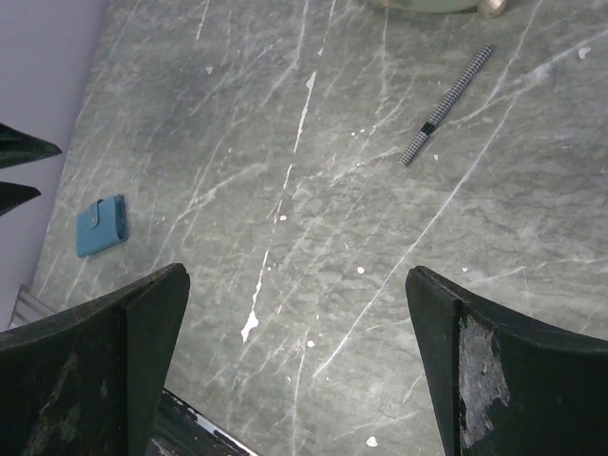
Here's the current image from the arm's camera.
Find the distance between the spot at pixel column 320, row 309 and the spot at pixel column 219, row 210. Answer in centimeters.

18.9

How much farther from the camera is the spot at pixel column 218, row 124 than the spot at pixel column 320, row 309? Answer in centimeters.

11.4

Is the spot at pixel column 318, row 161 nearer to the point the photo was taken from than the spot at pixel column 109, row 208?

Yes.

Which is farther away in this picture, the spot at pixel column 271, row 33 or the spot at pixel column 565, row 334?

spot at pixel column 271, row 33

